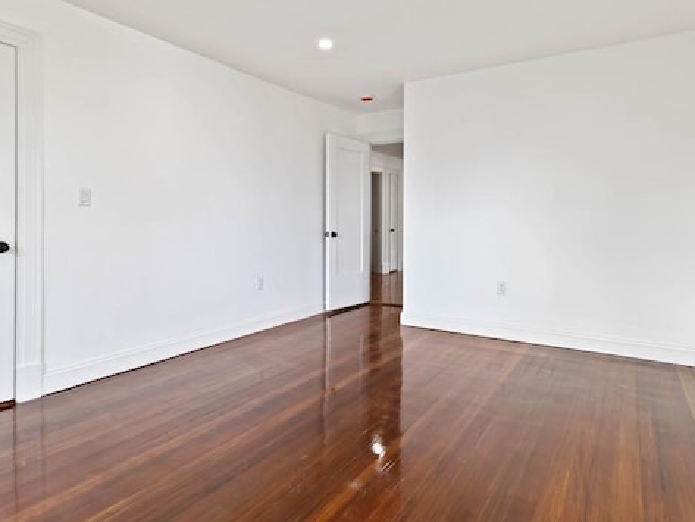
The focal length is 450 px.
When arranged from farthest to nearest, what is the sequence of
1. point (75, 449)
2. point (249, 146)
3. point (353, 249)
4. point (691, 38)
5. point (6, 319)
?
1. point (353, 249)
2. point (249, 146)
3. point (691, 38)
4. point (6, 319)
5. point (75, 449)

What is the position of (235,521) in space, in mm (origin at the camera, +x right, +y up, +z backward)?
(-396, -919, -1641)

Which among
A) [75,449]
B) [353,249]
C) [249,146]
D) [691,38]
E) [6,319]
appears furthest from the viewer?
[353,249]

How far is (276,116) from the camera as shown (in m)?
4.51

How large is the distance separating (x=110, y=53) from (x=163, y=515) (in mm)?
2867

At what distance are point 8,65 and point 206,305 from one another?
6.99 ft

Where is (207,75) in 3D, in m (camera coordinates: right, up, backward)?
(-1.18, 1.56, -3.74)

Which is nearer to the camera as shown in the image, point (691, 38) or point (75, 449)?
point (75, 449)

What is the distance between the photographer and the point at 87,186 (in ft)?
9.67

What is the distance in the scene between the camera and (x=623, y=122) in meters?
3.49

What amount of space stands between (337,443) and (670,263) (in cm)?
288

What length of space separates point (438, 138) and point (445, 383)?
2406 mm

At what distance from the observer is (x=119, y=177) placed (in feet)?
10.3

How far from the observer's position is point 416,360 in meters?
3.47

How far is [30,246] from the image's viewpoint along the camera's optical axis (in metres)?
2.68

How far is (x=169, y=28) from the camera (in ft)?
10.3

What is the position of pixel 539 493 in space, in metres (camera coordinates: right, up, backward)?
(0.75, -0.91, -1.82)

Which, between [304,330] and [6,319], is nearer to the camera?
[6,319]

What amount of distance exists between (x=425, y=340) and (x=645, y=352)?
1687 mm

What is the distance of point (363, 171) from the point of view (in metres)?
5.66

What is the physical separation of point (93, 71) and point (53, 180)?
0.78 m

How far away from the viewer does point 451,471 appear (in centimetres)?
196

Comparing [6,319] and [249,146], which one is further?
[249,146]
